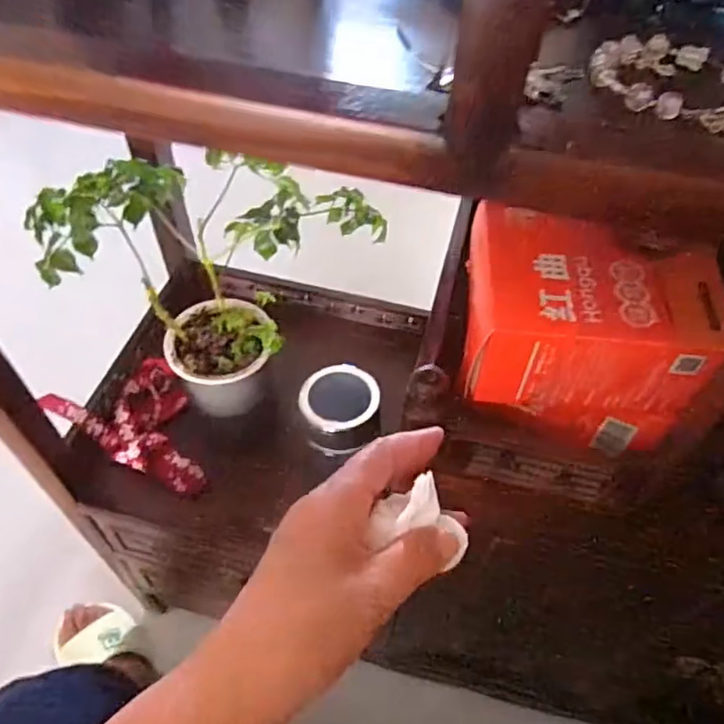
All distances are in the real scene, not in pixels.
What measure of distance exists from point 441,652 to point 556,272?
1.937 feet

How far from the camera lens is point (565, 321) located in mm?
321

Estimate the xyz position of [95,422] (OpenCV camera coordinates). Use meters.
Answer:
(-0.294, 0.066, 0.679)

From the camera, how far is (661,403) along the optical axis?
0.357m

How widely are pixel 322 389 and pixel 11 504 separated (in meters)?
1.136

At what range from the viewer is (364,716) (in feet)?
4.907

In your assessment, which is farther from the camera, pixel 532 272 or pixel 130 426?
pixel 130 426

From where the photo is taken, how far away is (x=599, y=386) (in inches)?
13.58

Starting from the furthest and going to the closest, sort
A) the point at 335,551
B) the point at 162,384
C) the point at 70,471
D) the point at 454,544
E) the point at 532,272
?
1. the point at 162,384
2. the point at 70,471
3. the point at 532,272
4. the point at 454,544
5. the point at 335,551

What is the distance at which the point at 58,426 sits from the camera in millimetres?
647

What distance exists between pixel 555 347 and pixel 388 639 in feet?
1.837

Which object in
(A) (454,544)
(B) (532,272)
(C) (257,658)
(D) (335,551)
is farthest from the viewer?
(B) (532,272)

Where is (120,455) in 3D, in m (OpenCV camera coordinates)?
(-0.265, 0.103, 0.675)

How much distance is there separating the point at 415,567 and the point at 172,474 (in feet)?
1.572

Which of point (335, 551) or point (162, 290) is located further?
point (162, 290)

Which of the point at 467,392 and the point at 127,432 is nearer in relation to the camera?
the point at 467,392

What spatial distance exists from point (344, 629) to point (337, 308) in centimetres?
61.2

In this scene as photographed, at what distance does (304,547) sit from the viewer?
238mm

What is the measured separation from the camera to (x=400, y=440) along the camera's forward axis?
11.23 inches

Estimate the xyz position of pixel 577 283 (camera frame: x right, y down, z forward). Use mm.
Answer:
(120, -44, 341)

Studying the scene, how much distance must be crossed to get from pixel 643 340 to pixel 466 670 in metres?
0.575

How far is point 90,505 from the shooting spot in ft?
2.275

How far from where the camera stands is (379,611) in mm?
236
